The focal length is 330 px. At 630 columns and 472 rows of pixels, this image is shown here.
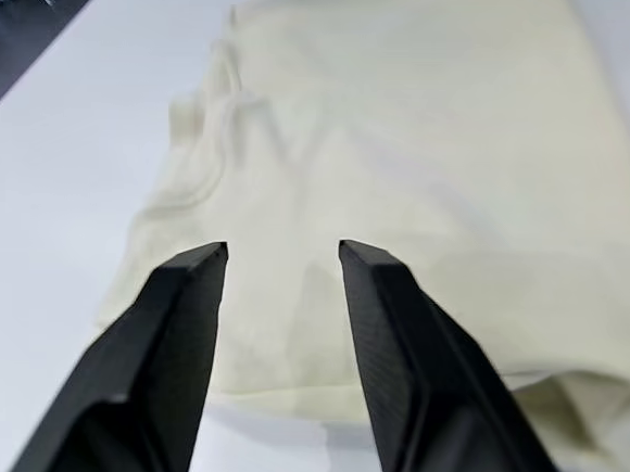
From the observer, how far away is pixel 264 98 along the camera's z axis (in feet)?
0.88

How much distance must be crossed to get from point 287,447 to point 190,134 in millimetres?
242

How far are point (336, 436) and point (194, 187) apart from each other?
177 mm

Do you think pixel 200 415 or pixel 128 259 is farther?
pixel 128 259

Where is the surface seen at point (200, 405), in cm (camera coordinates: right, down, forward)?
(-2.7, 4.0, 7.5)

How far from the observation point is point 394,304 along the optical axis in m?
0.06

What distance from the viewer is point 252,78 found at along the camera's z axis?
0.29m

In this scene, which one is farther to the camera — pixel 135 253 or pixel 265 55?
pixel 265 55

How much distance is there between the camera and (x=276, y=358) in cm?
13.9

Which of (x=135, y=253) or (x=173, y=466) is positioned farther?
(x=135, y=253)

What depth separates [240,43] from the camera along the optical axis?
0.34 meters

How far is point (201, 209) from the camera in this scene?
0.714ft

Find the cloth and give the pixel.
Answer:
[416,155]

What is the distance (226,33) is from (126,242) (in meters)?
0.27

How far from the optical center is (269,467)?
0.399 feet

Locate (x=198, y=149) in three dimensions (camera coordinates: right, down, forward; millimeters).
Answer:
(-90, -67, 253)

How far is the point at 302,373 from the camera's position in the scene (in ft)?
0.45

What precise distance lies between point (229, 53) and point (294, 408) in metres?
0.33
